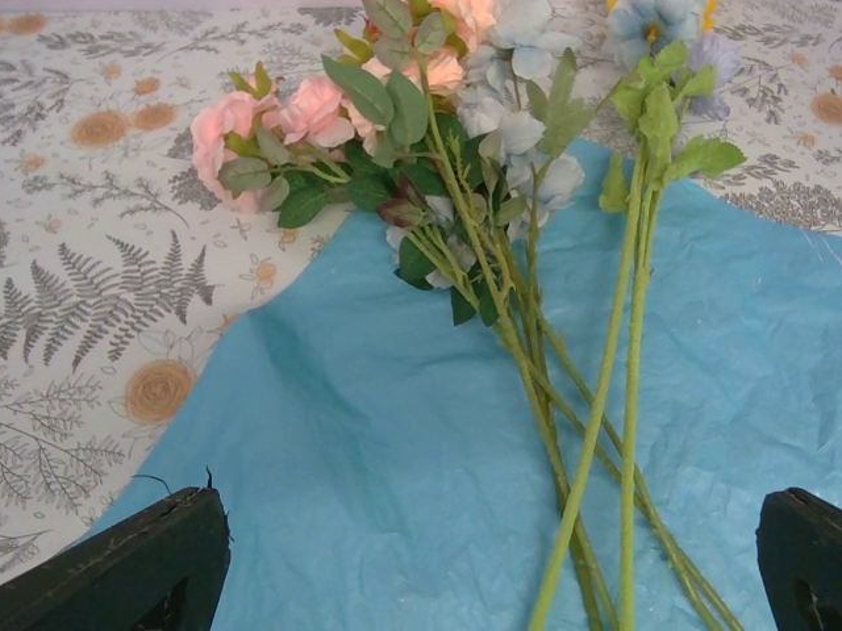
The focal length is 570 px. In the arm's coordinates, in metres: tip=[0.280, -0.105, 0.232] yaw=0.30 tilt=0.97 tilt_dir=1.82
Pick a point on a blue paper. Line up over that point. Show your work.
Blue paper: at (836, 387)
Going straight down, the gripper lands at: (465, 606)
Error right in the picture ≈ 0.231 m
Error up in the picture ≈ 0.123 m
Picture right, in the arm's axes = (cos(yaw), sin(yaw)) = (cos(0.30), sin(0.30)) = (0.955, 0.296)
Picture up, in the arm's axes = (-sin(yaw), cos(yaw)) = (-0.296, 0.955)
Move = error right * picture right + error up * picture up = 0.231 * (0.955, 0.296) + 0.123 * (-0.296, 0.955) = (0.184, 0.186) m
Goal = tip + move = (0.280, -0.105) + (0.184, 0.186) = (0.464, 0.081) m
Distance to move = sqrt(0.184^2 + 0.186^2) = 0.262 m
Already lined up (within 0.02 m)? 0.262 >= 0.02, so no
